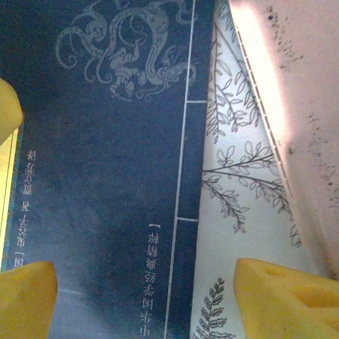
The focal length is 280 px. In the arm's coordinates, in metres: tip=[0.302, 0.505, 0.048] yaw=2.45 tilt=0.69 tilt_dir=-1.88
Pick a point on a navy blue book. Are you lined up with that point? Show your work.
Navy blue book: at (97, 142)
Where the gripper would land if lowered straight down: (161, 264)
Gap right in the picture: about -0.027 m
Gap up in the picture: about 0.054 m
Picture right, in the arm's axes = (cos(yaw), sin(yaw)) = (cos(2.45), sin(2.45)) = (-0.770, 0.638)
Picture up, in the arm's axes = (-sin(yaw), cos(yaw)) = (-0.638, -0.770)
Move = gap right * picture right + gap up * picture up = -0.027 * (-0.770, 0.638) + 0.054 * (-0.638, -0.770) = (-0.014, -0.059) m
Goal = tip + move = (0.302, 0.505) + (-0.014, -0.059) = (0.288, 0.446) m
Length of the move = sqrt((-0.014)^2 + (-0.059)^2) = 0.061 m
Lined up (within 0.02 m)? 0.061 >= 0.02, so no
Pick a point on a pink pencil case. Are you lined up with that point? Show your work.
Pink pencil case: at (309, 106)
Where the gripper would land if lowered straight down: (161, 264)
Gap right in the picture: about 0.062 m
Gap up in the picture: about 0.060 m
Picture right, in the arm's axes = (cos(yaw), sin(yaw)) = (cos(2.45), sin(2.45)) = (-0.770, 0.638)
Picture up, in the arm's axes = (-sin(yaw), cos(yaw)) = (-0.638, -0.770)
Move = gap right * picture right + gap up * picture up = 0.062 * (-0.770, 0.638) + 0.060 * (-0.638, -0.770) = (-0.086, -0.007) m
Goal = tip + move = (0.302, 0.505) + (-0.086, -0.007) = (0.216, 0.498) m
Length of the move = sqrt((-0.086)^2 + (-0.007)^2) = 0.086 m
Lined up (within 0.02 m)? 0.086 >= 0.02, so no
